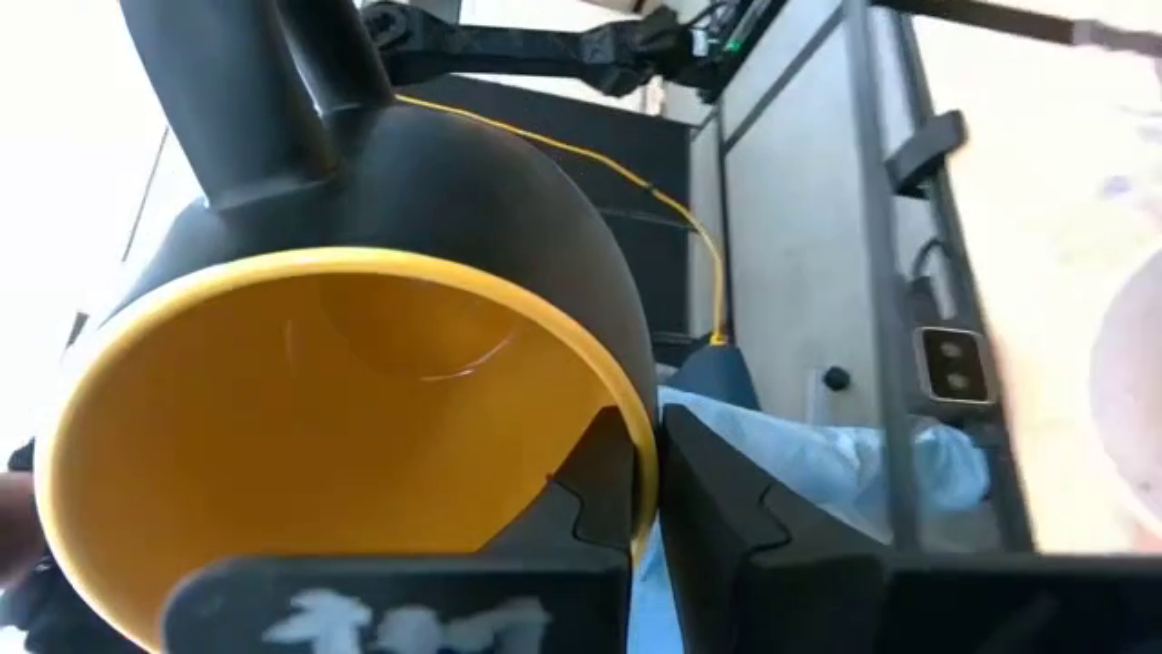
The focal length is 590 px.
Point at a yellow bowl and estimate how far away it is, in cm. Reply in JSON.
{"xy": [345, 436], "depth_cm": 14.7}
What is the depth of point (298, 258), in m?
0.070
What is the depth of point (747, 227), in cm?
211.8
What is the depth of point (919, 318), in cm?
33.9
